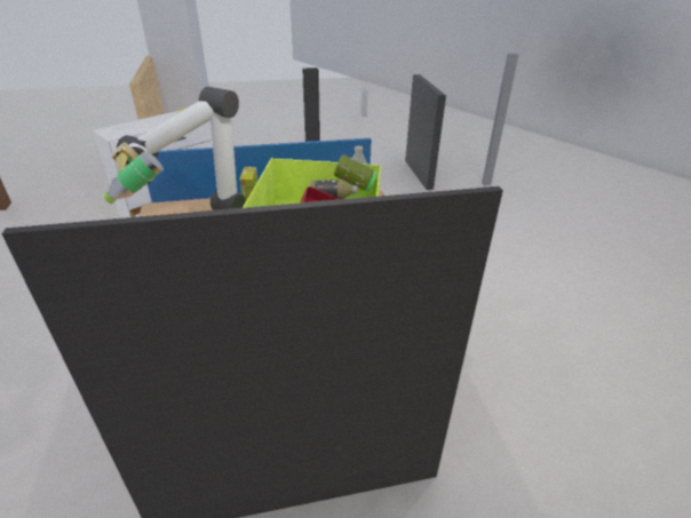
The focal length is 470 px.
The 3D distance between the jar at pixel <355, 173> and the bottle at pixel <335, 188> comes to 0.4 ft.
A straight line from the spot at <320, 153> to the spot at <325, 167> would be 1.0 ft long.
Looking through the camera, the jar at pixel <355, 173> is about 5.3 ft away.
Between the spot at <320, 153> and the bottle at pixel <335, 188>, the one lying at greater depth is the spot at <320, 153>.
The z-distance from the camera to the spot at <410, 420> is 4.6 ft.
